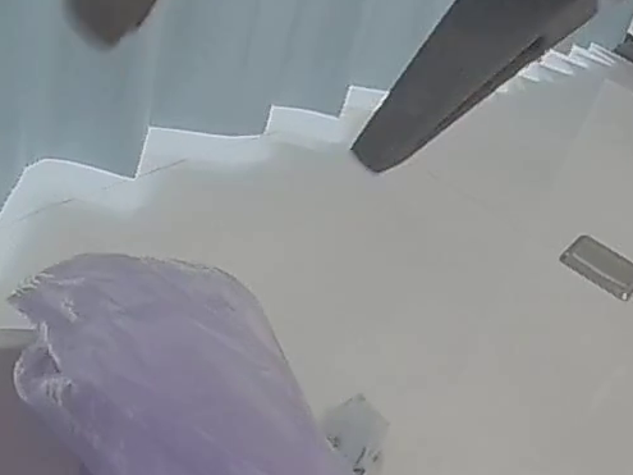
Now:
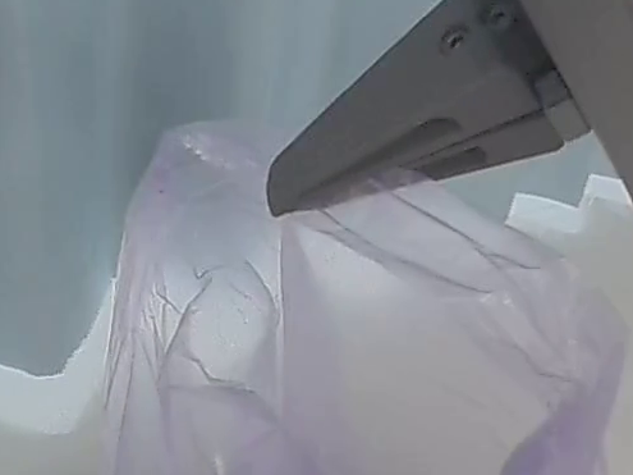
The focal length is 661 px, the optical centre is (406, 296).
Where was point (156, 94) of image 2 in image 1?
out of view
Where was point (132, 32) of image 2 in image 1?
out of view
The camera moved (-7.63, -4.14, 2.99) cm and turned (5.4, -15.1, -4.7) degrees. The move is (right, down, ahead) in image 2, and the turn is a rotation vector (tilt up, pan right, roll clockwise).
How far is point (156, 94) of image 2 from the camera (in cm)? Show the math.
In image 1: out of view, so can't triangulate
Estimated depth ≈ 52.7 cm
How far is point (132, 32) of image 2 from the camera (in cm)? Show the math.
In image 1: out of view, so can't triangulate
Estimated depth ≈ 49.1 cm
